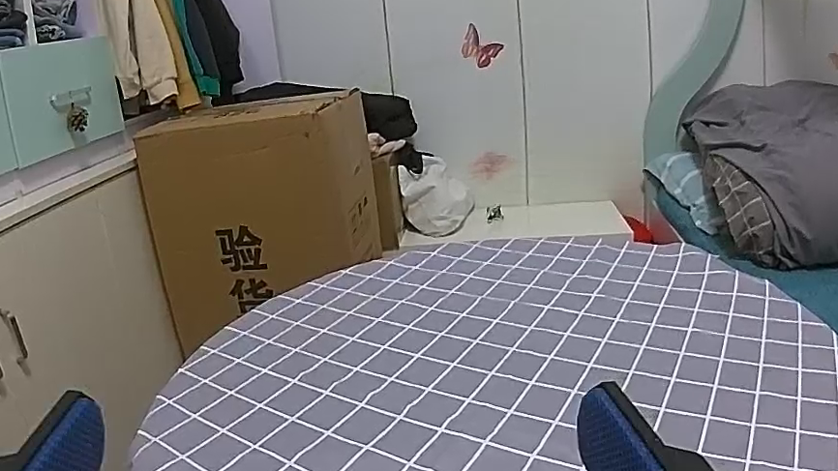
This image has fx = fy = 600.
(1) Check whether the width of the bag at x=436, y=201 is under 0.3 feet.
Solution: No
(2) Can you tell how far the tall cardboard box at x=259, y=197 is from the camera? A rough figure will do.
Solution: 4 feet
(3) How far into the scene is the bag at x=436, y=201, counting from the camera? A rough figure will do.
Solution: 5 feet
